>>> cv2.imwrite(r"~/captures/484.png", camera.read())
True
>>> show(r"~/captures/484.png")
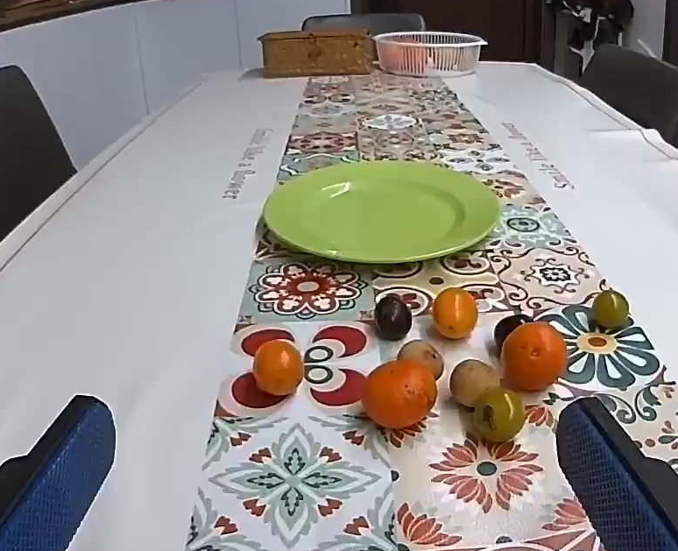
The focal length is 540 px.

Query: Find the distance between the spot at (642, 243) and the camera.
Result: about 0.456 m
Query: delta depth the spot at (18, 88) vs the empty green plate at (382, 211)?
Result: about 0.553 m
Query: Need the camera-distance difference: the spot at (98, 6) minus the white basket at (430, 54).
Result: about 0.504 m
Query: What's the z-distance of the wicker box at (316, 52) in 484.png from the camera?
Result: about 1.151 m
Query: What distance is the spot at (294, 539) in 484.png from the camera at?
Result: about 0.232 m
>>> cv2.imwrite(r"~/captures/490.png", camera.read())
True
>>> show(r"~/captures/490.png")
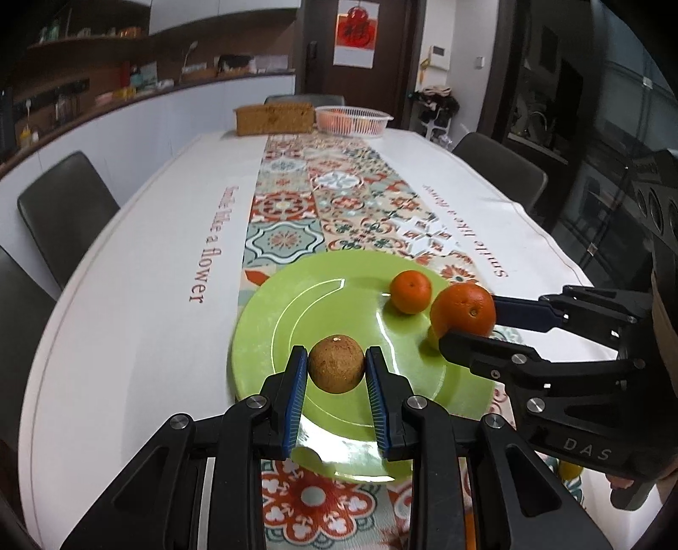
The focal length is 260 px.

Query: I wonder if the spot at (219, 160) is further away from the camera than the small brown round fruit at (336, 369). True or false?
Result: true
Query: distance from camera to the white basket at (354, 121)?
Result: about 0.693 m
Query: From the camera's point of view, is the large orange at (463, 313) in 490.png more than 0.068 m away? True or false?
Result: true
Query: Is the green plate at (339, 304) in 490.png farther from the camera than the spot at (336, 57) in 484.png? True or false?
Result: false
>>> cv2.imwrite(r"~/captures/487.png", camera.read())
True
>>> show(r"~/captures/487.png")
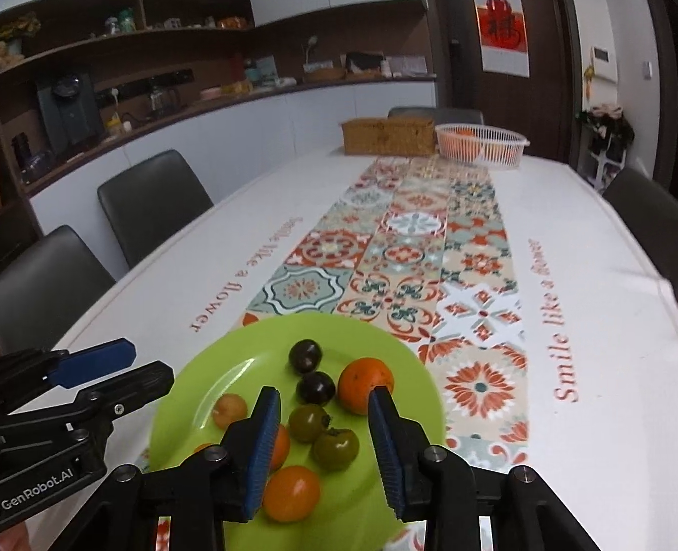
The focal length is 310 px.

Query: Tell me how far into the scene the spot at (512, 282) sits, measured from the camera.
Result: about 0.323 m
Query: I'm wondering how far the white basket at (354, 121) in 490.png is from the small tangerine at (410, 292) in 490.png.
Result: about 0.704 m
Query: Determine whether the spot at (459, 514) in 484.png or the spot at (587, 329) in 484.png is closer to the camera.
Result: the spot at (459, 514) in 484.png
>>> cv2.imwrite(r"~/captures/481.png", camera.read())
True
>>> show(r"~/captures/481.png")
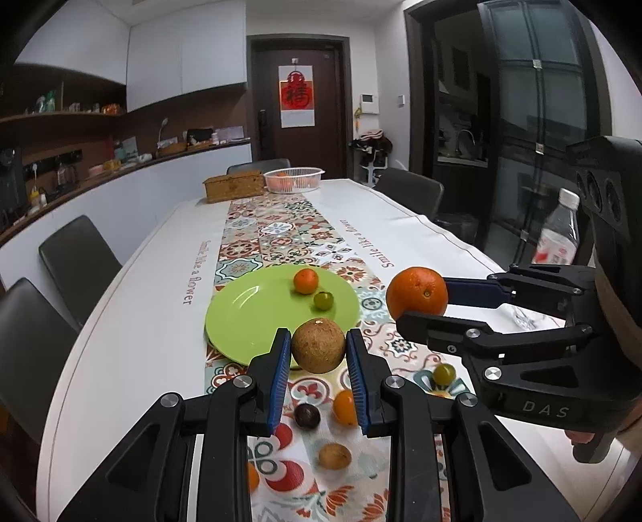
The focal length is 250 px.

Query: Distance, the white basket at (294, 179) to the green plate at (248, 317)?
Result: about 0.741 m
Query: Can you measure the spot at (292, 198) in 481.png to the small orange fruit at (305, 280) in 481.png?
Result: about 0.631 m
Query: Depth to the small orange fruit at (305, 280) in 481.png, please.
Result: about 0.373 m
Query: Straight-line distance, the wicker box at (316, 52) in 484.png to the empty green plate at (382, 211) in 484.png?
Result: about 0.779 m
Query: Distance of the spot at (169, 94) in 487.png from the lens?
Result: about 1.223 m
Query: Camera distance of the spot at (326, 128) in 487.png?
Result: about 1.763 m
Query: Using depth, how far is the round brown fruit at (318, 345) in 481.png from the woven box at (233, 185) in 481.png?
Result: about 0.992 m
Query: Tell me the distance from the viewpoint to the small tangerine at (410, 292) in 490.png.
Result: about 0.222 m
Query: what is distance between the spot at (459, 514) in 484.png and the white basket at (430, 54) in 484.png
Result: about 1.080 m
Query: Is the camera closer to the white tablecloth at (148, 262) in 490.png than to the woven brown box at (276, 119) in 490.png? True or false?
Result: true
